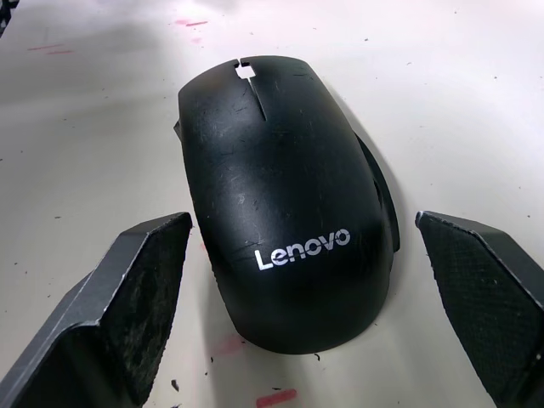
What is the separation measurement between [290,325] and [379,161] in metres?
0.091

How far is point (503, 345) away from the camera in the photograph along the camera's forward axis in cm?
6.4

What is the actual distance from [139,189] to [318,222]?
93mm

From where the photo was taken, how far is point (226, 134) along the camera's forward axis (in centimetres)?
11.6

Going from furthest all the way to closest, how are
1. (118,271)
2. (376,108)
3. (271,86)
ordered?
1. (376,108)
2. (271,86)
3. (118,271)

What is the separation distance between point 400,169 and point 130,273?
124mm

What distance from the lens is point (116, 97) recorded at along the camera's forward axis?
19.5cm

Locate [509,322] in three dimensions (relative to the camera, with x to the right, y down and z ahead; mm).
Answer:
(45, 23, 63)

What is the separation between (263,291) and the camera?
0.093 m

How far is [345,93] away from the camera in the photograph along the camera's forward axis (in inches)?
7.31

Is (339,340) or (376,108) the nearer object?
(339,340)

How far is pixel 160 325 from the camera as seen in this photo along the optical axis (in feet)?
0.251

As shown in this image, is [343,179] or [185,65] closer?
[343,179]

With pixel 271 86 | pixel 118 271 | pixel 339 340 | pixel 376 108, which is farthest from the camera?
pixel 376 108

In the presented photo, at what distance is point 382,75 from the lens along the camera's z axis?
195 millimetres

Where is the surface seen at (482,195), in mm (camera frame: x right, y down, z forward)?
(88, -3, 138)

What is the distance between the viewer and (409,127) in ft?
0.546

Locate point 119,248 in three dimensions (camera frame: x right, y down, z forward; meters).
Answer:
(-0.032, 0.010, 0.069)

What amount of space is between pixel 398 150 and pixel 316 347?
0.329 ft

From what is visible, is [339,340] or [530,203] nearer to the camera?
[339,340]

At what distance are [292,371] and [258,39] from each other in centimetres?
20.5

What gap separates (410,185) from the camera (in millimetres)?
144

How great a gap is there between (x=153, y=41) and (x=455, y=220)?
225mm
